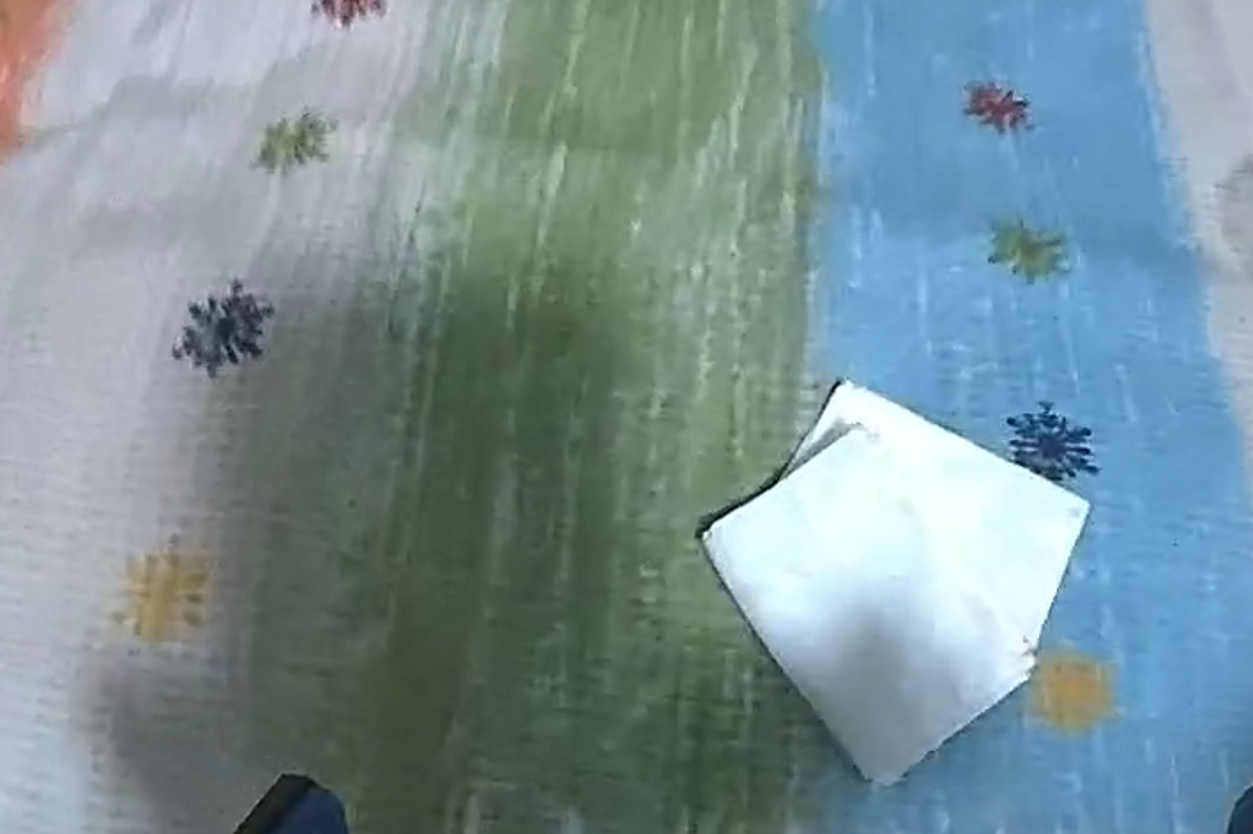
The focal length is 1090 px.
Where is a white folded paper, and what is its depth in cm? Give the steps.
Location: (903, 589)
Endpoints: (788, 464), (1024, 685)
Size in pixels = √((1024 - 788)² + (685 - 464)²) = 323 px
Physical size ≈ 6.9 cm
Distance from the camera = focal length · physical size / size in pixels = 1090 · 6.9 / 323 = 23.3 cm
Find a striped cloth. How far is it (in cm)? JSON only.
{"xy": [594, 32], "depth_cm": 28.1}
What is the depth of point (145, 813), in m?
0.173
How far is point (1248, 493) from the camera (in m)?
0.263
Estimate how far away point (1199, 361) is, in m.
0.279
